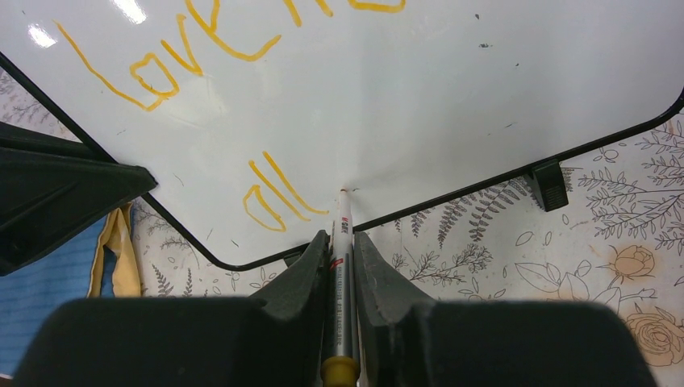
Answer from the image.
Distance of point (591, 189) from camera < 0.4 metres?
yes

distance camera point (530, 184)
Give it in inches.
about 8.1 inches

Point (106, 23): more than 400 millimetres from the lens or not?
no

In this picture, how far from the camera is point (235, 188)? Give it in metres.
about 0.212 metres

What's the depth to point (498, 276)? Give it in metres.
about 0.215 metres

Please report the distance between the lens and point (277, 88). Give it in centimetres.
about 17.3 centimetres

